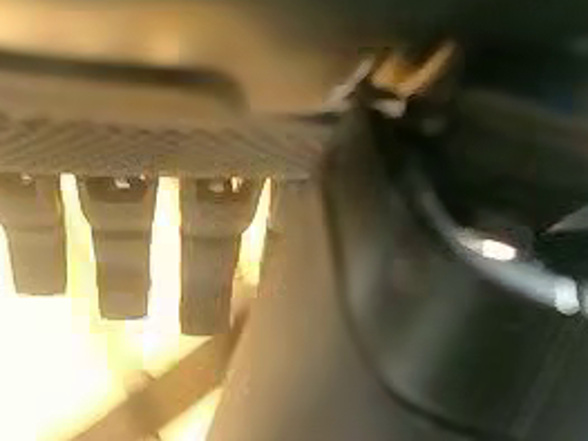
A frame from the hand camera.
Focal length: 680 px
Point [63, 184] or point [385, 267], which one's closer?
=> point [385, 267]
For this image, determine the depth of point [320, 386]. [millimeters]
=> 58mm
distance from point [276, 276] to point [291, 63] (millimeters)?
=> 19mm
How far does the camera sit from point [484, 173] (millimeters)?
=> 57mm
